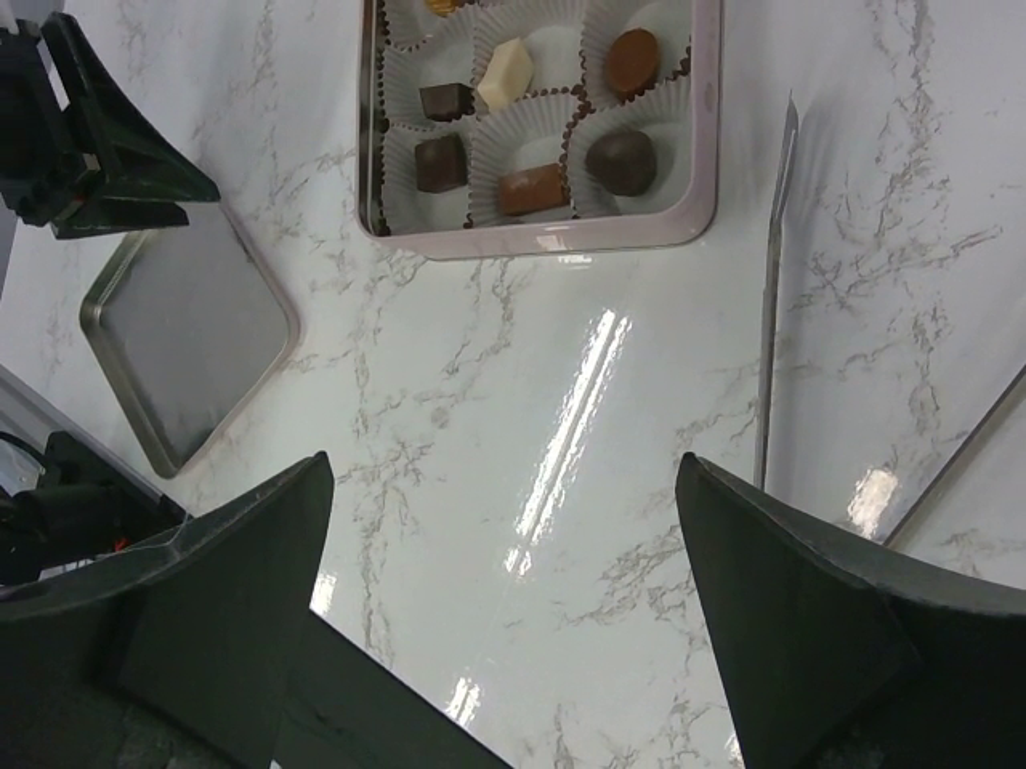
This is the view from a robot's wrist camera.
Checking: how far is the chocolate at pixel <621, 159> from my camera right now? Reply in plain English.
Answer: The chocolate at pixel <621, 159> lies at roughly 304 mm from the camera.
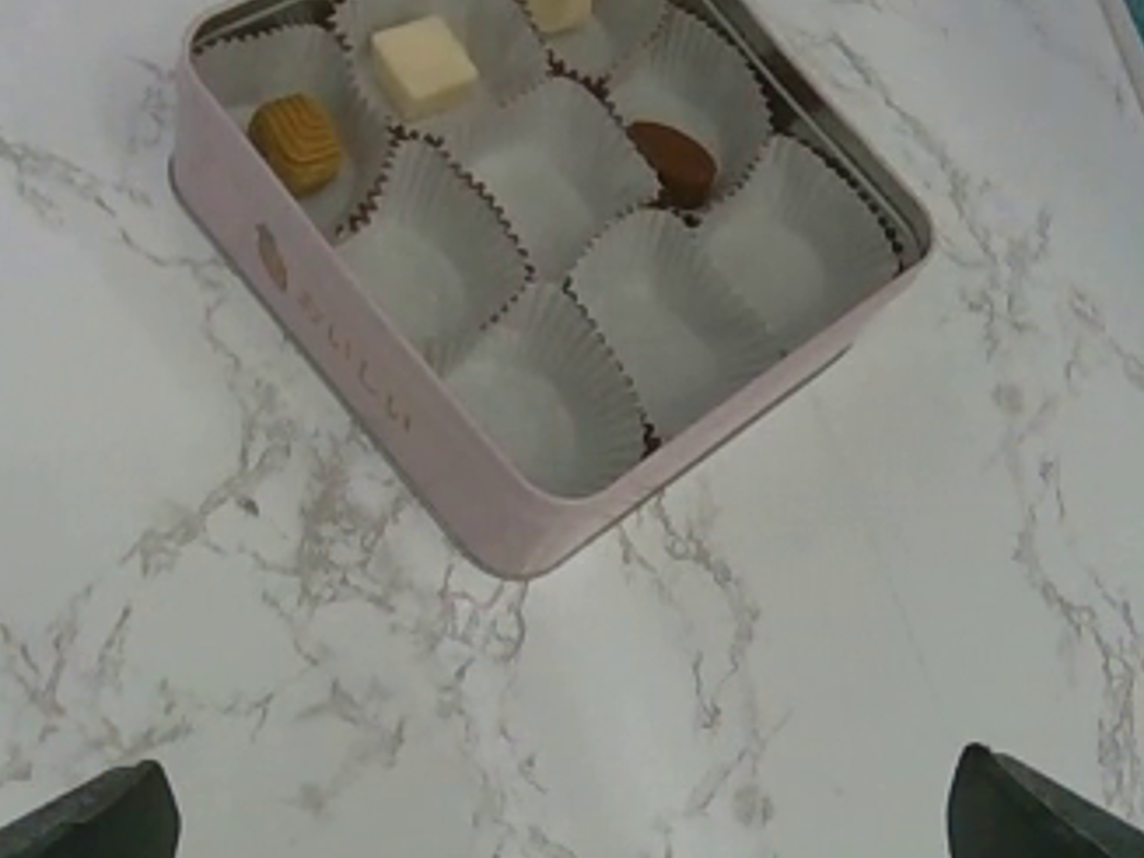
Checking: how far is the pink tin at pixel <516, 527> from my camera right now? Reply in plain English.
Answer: The pink tin at pixel <516, 527> lies at roughly 388 mm from the camera.
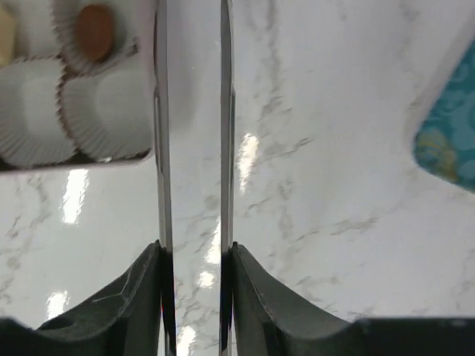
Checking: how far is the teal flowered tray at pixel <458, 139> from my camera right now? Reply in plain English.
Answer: The teal flowered tray at pixel <458, 139> lies at roughly 280 mm from the camera.
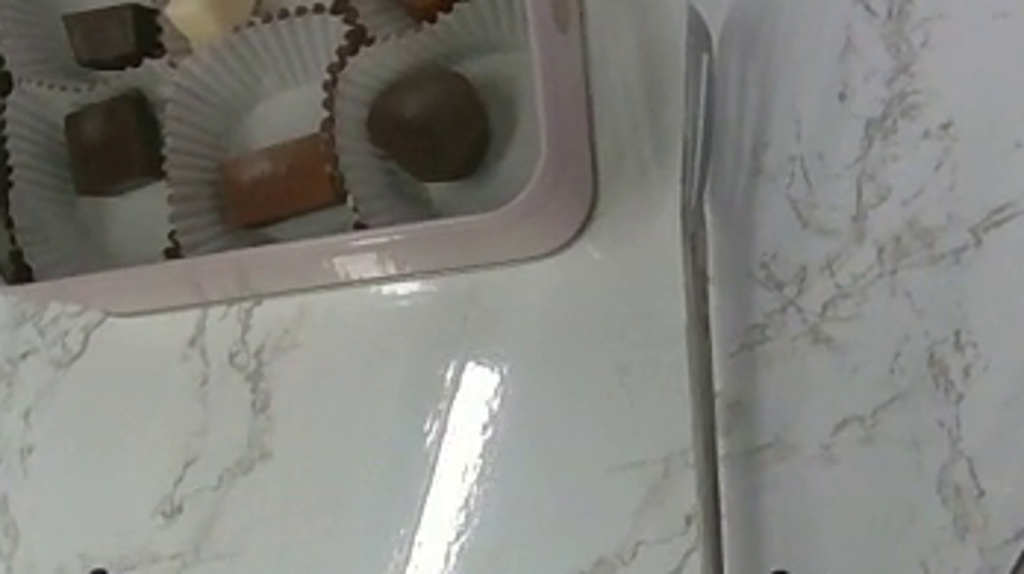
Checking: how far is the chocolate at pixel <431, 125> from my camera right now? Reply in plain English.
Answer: The chocolate at pixel <431, 125> lies at roughly 324 mm from the camera.
